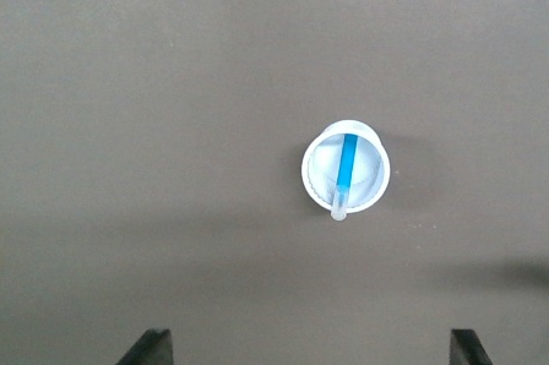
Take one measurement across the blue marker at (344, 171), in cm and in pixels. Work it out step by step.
True span ≈ 9.1 cm
Edges: (337, 220), (350, 135)
Span in pixels = √((350 - 337)² + (220 - 135)²) = 86 px
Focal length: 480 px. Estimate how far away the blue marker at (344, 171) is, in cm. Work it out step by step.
Distance = focal length · true span / span in pixels = 480 · 9.1 / 86 = 50.8 cm
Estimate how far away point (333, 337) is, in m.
0.641
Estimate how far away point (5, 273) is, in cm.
63.8
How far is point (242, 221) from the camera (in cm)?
60.6
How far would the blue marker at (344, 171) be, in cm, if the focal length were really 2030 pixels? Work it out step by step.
Distance = focal length · true span / span in pixels = 2030 · 9.1 / 86 = 214.8 cm
